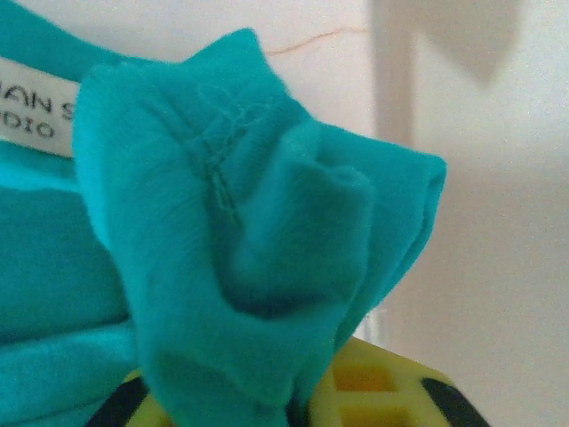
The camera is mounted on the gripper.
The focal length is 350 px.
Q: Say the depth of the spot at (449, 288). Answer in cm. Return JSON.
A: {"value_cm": 18.0}
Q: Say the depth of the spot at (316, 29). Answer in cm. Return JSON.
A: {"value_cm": 12.8}
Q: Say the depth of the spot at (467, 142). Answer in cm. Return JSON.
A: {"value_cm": 15.9}
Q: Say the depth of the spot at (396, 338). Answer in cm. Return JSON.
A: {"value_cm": 18.9}
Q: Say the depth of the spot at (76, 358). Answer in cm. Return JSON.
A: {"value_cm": 11.1}
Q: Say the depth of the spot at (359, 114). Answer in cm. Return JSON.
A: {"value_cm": 14.4}
